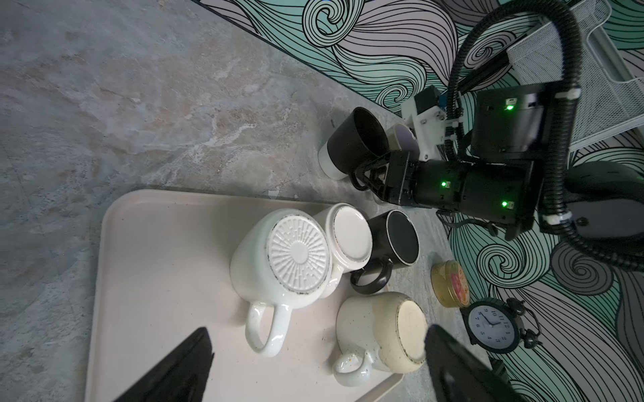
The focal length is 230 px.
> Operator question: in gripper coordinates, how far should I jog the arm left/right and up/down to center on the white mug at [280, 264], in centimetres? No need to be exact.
left: 3cm / down: 5cm
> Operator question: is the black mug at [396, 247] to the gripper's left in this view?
no
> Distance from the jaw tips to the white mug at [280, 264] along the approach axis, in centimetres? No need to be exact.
10cm
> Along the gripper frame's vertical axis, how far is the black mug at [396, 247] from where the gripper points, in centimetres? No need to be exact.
down: 10cm
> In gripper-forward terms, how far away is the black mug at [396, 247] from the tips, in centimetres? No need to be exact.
19cm
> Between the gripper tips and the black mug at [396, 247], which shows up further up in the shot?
the black mug at [396, 247]
